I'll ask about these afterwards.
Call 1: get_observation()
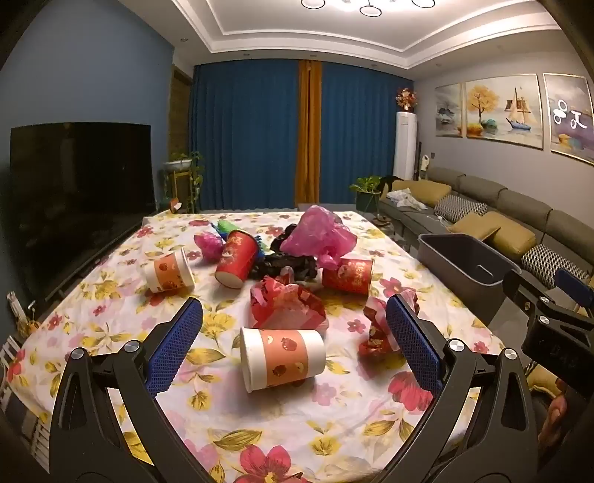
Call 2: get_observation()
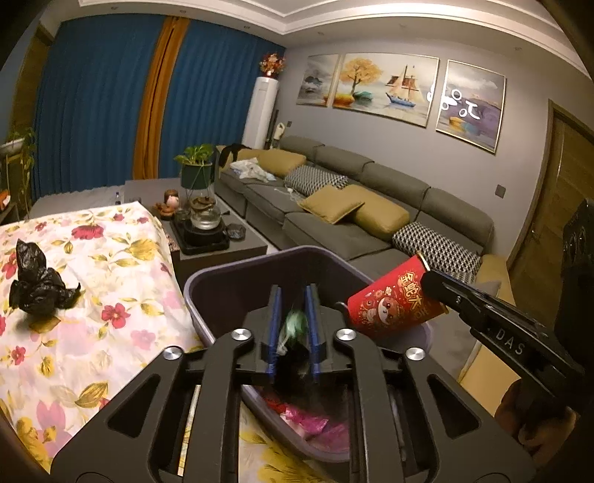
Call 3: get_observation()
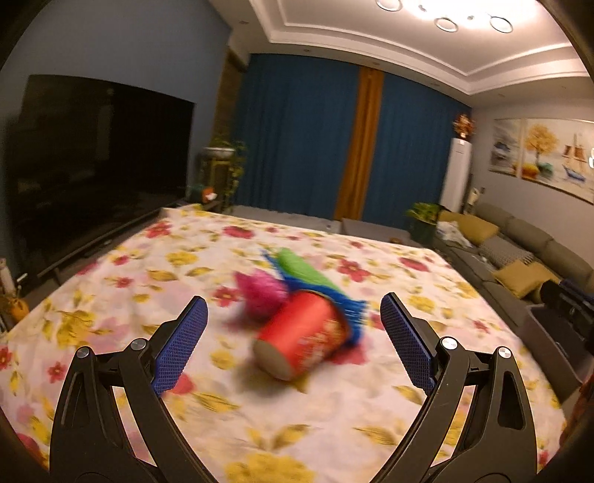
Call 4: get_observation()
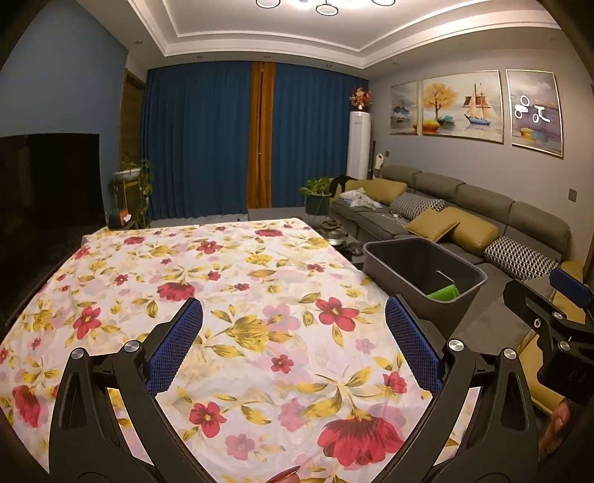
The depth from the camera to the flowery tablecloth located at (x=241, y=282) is 40.9 centimetres.
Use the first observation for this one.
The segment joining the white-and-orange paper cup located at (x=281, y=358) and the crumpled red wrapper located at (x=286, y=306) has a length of 8.6 centimetres.
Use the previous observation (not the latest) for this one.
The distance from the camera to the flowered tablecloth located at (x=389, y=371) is 20.2 centimetres.
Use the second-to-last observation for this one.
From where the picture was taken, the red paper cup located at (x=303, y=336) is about 18.3 centimetres away.
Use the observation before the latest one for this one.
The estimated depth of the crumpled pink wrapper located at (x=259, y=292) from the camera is 23.5 centimetres.
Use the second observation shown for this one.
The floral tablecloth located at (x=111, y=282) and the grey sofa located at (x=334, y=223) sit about 147.4 centimetres from each other.
